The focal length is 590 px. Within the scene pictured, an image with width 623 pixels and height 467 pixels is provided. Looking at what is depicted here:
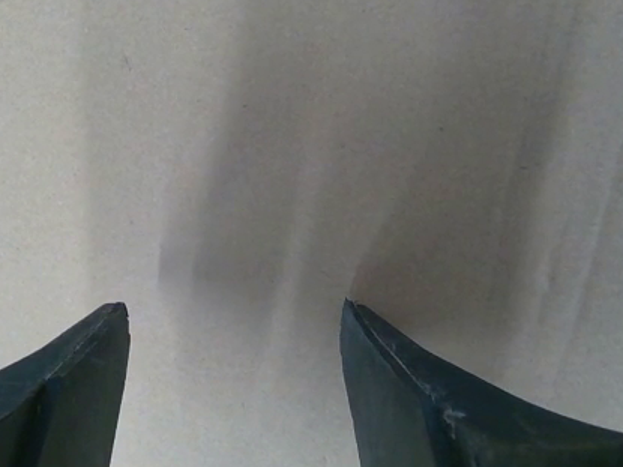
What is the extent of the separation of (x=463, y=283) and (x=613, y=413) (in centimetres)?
4.4

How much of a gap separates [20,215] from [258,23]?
0.10m

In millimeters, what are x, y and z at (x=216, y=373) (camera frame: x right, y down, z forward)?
(-28, 41, 170)

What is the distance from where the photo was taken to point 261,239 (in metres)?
0.15

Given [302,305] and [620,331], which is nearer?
[620,331]

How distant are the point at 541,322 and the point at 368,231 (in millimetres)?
43

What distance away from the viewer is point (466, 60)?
126 mm

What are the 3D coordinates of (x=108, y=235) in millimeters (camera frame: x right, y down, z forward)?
(-59, 0, 166)

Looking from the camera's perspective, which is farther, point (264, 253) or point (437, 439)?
point (264, 253)

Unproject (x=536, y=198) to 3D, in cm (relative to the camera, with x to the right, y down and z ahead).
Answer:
(4.7, -0.7, 13.1)

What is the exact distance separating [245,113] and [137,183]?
0.126 feet

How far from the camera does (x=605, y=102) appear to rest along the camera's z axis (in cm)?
12.2

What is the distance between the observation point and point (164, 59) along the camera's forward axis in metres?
0.14

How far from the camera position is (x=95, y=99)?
15.4cm

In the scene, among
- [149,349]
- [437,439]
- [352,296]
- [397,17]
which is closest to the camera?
[437,439]

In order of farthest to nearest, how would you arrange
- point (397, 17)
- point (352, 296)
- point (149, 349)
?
point (149, 349), point (352, 296), point (397, 17)

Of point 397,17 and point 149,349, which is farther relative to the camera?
point 149,349

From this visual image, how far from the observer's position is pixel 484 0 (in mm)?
122

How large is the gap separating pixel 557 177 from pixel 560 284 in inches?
0.93

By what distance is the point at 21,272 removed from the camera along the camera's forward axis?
7.14 inches

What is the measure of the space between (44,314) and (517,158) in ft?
0.48

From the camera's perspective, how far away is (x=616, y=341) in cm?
13.5

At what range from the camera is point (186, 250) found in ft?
0.53
